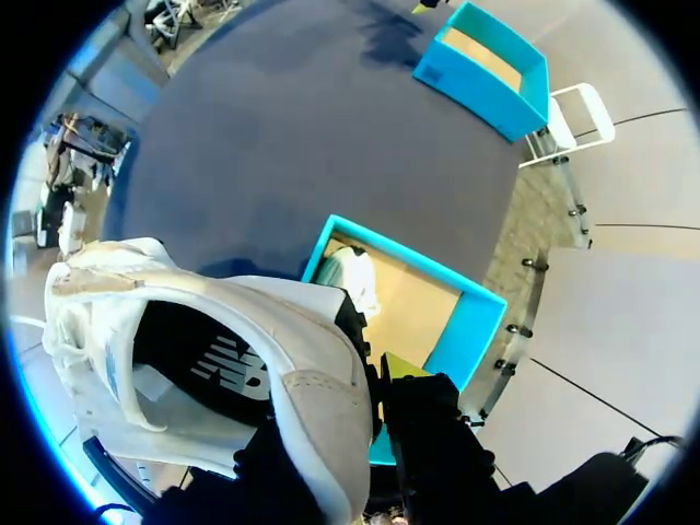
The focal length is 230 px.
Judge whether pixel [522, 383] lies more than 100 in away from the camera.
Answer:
No.
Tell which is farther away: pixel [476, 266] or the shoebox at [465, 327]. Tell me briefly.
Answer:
Probably pixel [476, 266].
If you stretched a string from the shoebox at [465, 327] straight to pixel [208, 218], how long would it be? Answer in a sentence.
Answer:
It comes to 21 in.
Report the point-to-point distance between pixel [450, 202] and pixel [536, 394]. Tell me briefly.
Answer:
~60 in
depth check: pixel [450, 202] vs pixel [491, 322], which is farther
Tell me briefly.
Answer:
Pixel [450, 202], by depth.
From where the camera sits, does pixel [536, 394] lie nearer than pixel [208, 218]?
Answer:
No.
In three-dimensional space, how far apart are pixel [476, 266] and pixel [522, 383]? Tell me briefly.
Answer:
Looks like 57 in.
